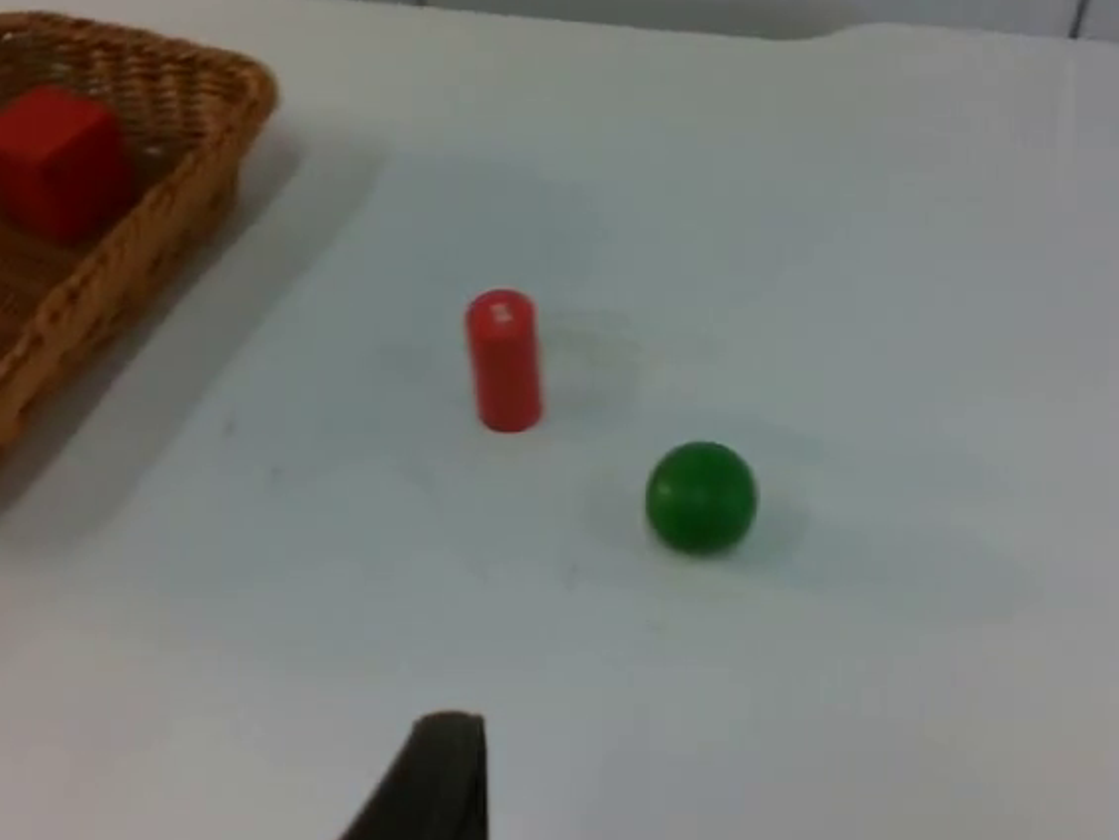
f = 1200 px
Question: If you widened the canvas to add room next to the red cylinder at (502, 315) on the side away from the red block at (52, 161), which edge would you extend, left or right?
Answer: Right

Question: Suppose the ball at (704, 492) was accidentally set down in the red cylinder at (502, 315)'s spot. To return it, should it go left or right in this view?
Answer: Right

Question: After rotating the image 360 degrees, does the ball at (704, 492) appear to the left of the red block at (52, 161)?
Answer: No

